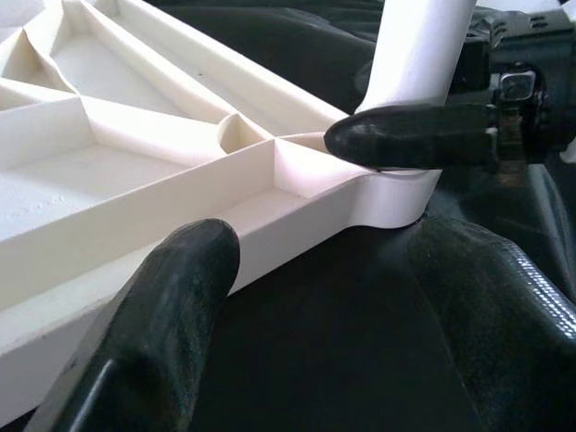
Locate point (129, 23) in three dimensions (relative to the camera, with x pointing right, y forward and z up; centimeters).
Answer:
(-15.0, 35.7, 18.2)

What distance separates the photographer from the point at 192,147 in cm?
19.4

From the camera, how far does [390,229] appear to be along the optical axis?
0.647 ft

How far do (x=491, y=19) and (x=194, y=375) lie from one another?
0.564ft

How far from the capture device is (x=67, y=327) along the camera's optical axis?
10.4 cm

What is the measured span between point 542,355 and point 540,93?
0.116 m

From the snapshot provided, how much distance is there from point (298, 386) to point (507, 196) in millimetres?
162

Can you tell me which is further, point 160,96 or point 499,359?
point 160,96

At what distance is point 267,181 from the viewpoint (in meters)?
0.175

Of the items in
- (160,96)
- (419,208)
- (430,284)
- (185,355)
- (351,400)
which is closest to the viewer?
(185,355)

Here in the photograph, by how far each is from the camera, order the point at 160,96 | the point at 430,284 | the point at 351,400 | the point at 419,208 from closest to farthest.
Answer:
the point at 430,284, the point at 351,400, the point at 419,208, the point at 160,96

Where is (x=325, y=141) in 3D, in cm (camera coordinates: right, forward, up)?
(1.7, 17.2, 3.4)

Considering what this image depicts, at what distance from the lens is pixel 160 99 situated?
255 millimetres

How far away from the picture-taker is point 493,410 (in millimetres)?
66

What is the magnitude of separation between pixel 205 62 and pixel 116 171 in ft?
0.398

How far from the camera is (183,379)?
6.3 centimetres

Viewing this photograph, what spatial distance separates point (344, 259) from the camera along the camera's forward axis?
18.1 cm

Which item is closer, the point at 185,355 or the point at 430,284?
the point at 185,355

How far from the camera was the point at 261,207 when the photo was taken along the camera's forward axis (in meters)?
0.168

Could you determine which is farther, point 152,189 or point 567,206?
point 567,206

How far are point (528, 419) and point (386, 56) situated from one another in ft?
0.463

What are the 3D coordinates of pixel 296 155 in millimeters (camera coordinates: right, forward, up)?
(4, 167, 27)

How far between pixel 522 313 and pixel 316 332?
0.097 m
